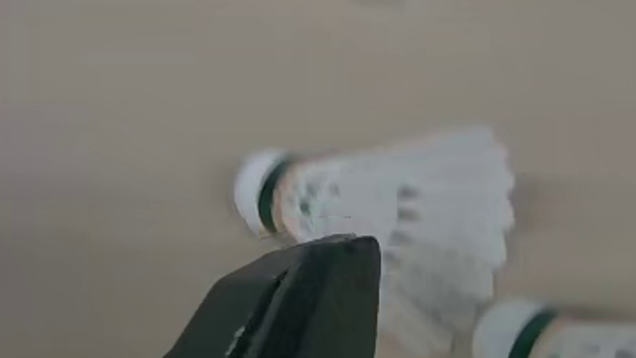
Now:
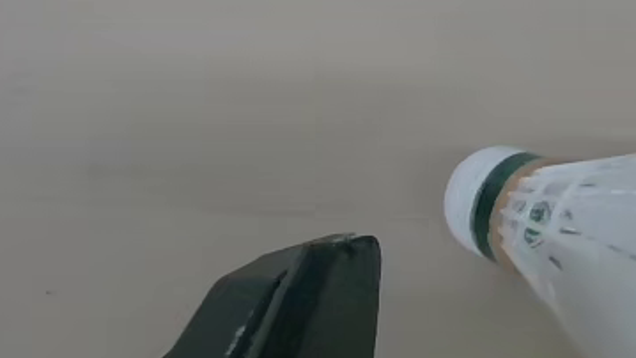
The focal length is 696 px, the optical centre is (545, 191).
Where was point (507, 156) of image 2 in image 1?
[285, 160]
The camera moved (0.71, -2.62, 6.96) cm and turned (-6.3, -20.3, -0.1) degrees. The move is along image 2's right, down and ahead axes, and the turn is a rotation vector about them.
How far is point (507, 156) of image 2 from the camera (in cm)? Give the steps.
Same point in image 1: (285, 160)
Lens distortion: small
Corrected for the turn = (285, 160) rotated by (6.3, 20.3, 0.1) degrees = (542, 86)
Shift in y = 86 − 156 = -70 px
Pixels from centre = 86 − 191 = -105 px
Depth = (focal length × move down − pixels from centre × move ahead) ÷ shift = (696 × (-2.62) − (-105) × 6.96) ÷ (-70) = (-1823.52 − (-730.8)) ÷ (-70) = -1092.72 ÷ (-70) = 15.6 cm
